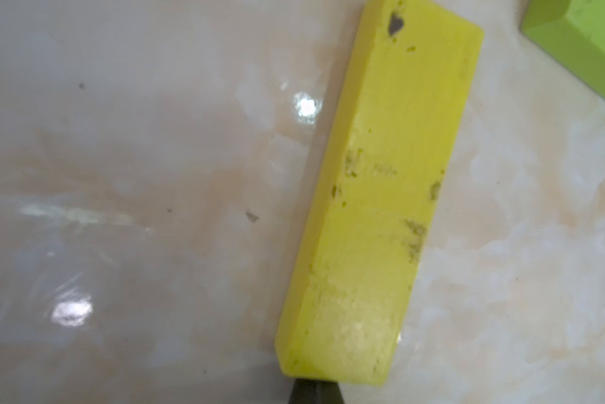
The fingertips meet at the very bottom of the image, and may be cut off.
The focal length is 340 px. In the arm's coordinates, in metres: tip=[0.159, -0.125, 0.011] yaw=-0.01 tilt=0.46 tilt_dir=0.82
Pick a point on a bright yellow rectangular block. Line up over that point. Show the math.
Bright yellow rectangular block: at (416, 44)
Going straight down, the gripper lands at: (314, 380)
Error right in the image: about 0.019 m
Error up in the image: about 0.085 m
Image right, in the arm's axes = (cos(yaw), sin(yaw)) = (cos(-0.01), sin(-0.01)) = (1.000, -0.010)
Image up, in the arm's axes = (-sin(yaw), cos(yaw)) = (0.010, 1.000)
Move = error right * image right + error up * image up = 0.019 * (1.000, -0.010) + 0.085 * (0.010, 1.000) = (0.020, 0.085) m
Goal = tip + move = (0.159, -0.125) + (0.020, 0.085) = (0.179, -0.040) m
Distance to move = sqrt(0.020^2 + 0.085^2) = 0.087 m
Already lined up (within 0.02 m)? 0.087 >= 0.02, so no
